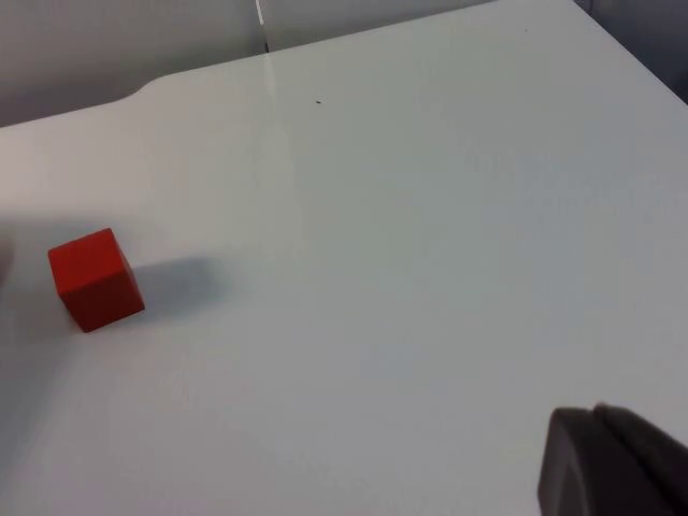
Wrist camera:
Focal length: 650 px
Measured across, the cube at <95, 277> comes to 5 centimeters.
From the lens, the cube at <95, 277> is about 48 centimeters away.
